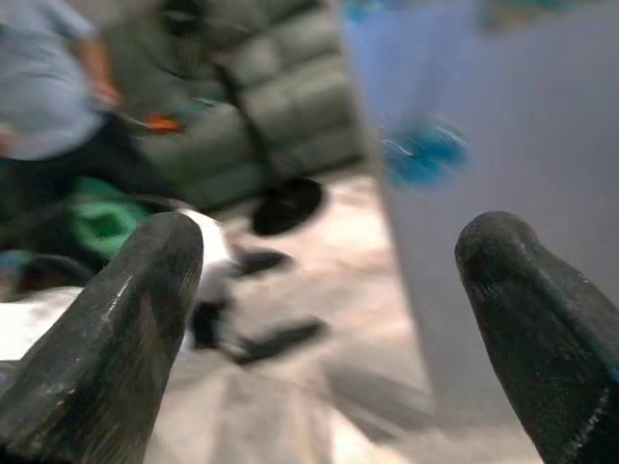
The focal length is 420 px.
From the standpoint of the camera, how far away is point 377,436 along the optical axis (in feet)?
2.87

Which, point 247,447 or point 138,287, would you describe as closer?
point 138,287

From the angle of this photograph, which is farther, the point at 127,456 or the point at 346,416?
the point at 346,416

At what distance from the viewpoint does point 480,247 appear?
9.1cm

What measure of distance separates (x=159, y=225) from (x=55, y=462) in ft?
0.16

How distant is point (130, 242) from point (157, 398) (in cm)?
3.0

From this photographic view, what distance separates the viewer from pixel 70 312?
0.06 metres

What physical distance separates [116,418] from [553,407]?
70mm

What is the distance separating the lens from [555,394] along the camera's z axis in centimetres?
6.9

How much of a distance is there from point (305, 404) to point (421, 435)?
0.856ft

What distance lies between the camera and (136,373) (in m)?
0.07

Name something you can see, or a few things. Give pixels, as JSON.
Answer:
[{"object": "person", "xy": [33, 73]}, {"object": "sofa", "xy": [271, 104]}, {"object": "door", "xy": [511, 166]}]

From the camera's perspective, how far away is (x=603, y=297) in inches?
2.73

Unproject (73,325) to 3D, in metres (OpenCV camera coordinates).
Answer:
(-0.035, 0.014, 0.061)

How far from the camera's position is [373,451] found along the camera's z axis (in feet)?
2.81

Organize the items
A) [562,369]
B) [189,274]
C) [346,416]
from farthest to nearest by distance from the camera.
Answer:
[346,416] → [189,274] → [562,369]

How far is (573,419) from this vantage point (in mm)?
65

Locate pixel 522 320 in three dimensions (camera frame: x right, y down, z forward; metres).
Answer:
(0.039, 0.016, 0.076)
